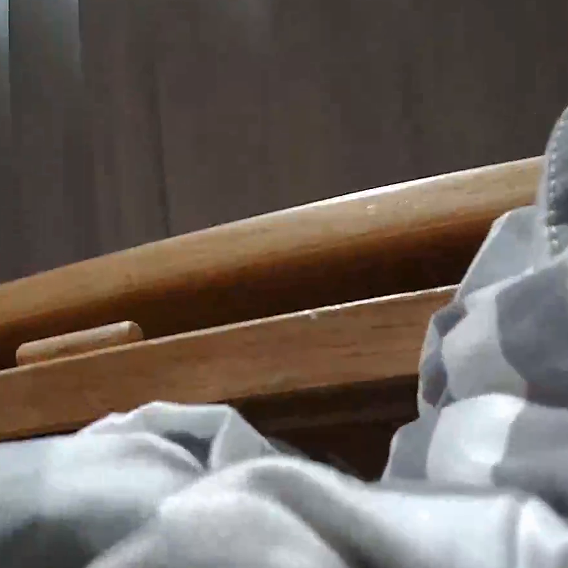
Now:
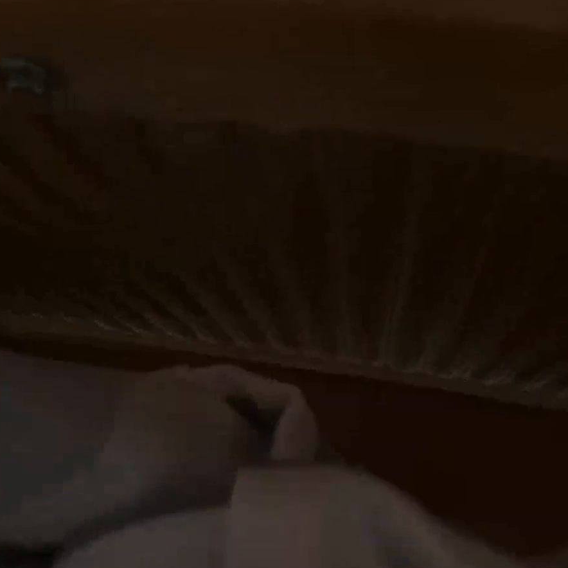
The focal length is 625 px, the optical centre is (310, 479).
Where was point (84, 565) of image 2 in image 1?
moved
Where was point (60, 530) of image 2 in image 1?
moved
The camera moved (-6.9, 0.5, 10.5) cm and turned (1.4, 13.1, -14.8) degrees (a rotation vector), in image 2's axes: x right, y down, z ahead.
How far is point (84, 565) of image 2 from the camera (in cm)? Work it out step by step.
Match in image 1: it moved, so can't triangulate
Depth by eye ≈ 8.0 cm
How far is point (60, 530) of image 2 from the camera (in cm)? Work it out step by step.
Match in image 1: it moved, so can't triangulate
Depth by eye ≈ 8.2 cm
